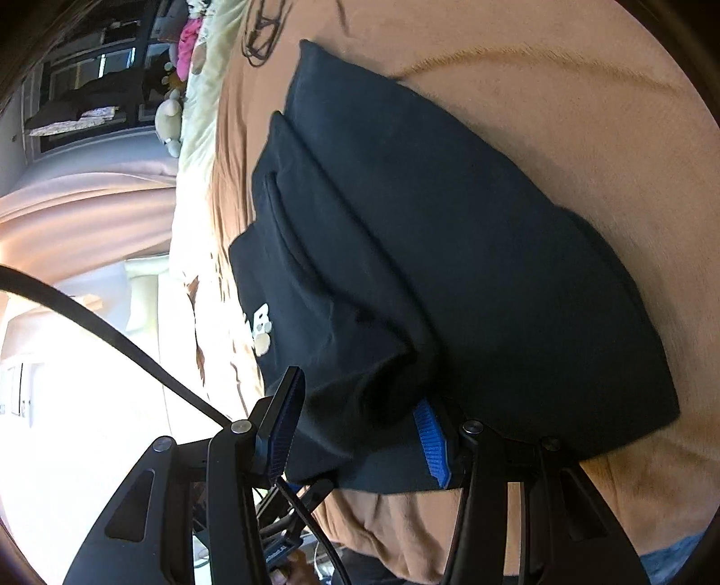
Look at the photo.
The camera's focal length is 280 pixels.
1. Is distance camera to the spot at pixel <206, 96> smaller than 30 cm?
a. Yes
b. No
b. No
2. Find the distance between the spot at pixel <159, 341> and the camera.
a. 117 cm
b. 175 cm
a. 117 cm
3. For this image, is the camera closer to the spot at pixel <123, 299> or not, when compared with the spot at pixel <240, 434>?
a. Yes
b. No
b. No
